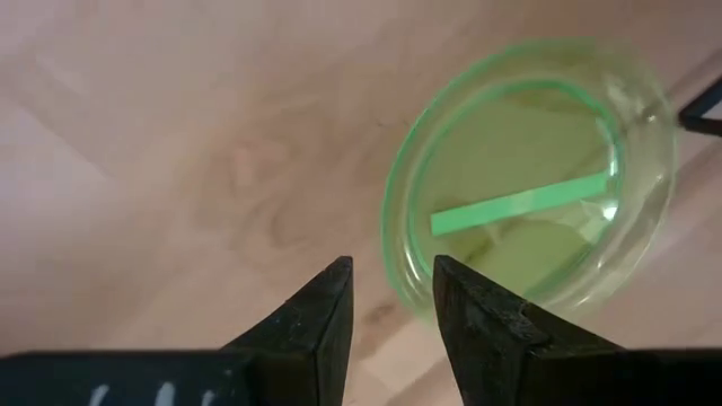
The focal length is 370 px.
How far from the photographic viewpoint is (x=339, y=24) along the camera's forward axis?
14.6 cm

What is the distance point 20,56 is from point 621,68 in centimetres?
25.3

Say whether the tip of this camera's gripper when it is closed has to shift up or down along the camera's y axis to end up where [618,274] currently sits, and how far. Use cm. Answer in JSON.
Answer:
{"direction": "down", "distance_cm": 2.4}

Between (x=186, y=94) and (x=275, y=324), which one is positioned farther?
(x=186, y=94)

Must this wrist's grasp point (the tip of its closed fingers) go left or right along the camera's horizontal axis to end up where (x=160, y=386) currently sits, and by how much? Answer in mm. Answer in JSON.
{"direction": "left", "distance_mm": 30}

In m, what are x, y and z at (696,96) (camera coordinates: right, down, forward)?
(0.176, -0.058, 0.191)

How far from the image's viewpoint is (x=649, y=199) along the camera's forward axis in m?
0.209

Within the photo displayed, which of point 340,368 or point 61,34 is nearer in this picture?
point 340,368

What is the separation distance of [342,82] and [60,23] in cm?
10.2

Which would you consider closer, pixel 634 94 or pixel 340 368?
pixel 340 368

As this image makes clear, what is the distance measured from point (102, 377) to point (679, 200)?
279 mm

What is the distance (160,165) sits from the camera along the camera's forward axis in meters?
0.151

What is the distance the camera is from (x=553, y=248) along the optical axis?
20.8cm

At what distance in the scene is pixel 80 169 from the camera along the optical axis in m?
0.145

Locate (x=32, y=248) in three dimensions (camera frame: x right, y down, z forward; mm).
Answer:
(-140, 18, 152)

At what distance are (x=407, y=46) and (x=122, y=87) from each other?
0.114m

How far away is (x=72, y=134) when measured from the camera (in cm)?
14.0

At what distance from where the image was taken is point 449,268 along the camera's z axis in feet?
0.297

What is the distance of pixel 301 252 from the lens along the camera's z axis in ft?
0.585

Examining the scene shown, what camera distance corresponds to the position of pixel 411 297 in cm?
20.1

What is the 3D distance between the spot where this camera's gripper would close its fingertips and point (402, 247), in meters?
0.079

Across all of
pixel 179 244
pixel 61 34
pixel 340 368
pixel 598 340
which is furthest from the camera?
pixel 179 244

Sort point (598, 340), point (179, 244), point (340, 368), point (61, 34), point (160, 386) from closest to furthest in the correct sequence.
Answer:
point (160, 386) < point (598, 340) < point (340, 368) < point (61, 34) < point (179, 244)

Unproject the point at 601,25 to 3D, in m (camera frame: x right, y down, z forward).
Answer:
(0.110, -0.084, 0.167)

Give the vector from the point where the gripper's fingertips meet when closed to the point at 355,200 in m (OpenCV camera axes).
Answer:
(-0.014, -0.022, 0.065)

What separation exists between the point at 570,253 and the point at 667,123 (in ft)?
0.279

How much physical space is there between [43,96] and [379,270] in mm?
158
